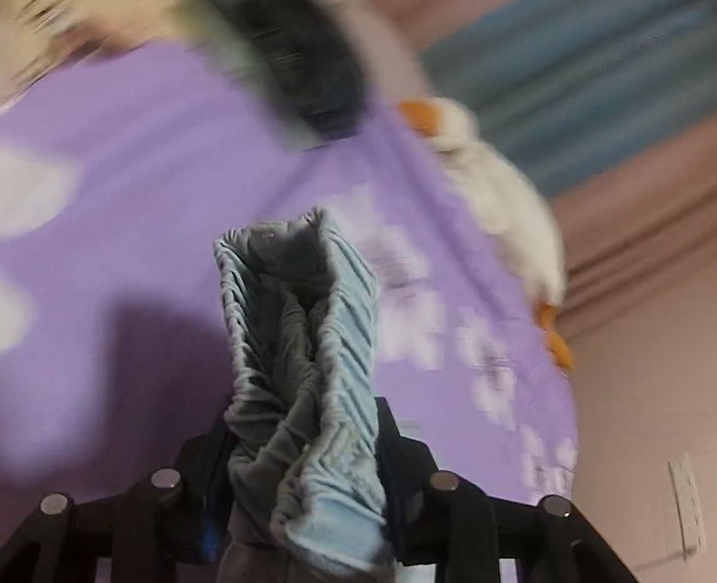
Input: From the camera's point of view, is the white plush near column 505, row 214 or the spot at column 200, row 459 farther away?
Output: the white plush near column 505, row 214
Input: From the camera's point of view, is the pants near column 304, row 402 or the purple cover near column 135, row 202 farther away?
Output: the purple cover
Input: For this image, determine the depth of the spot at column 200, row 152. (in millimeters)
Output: 252 millimeters
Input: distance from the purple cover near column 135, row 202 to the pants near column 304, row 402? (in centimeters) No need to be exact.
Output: 17 centimeters
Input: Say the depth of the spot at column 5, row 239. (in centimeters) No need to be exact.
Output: 11 centimeters
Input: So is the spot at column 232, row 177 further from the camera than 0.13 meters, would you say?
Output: yes
